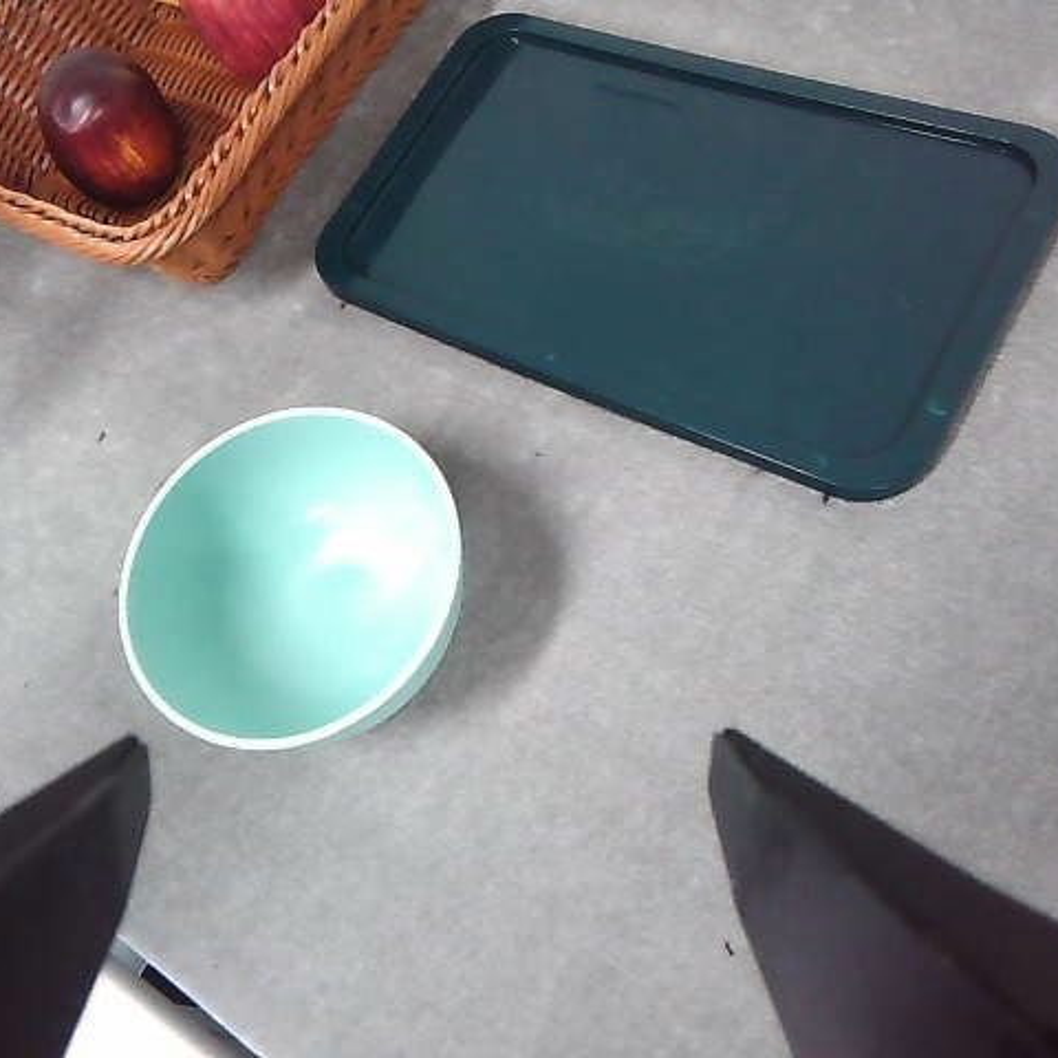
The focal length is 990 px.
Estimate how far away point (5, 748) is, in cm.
39.1
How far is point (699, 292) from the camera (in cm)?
38.5
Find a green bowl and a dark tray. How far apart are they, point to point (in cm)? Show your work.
Green bowl: at (292, 578), depth ≈ 38.2 cm
Dark tray: at (699, 232), depth ≈ 39.6 cm
Gap across the image ≈ 21.1 cm
Depth gap = 39.6 − 38.2 = 1.4 cm
Straight-line distance = √(gap across the image² + depth gap²) = √(21.1² + 1.4²) = 21.1 cm
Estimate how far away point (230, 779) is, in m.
0.362
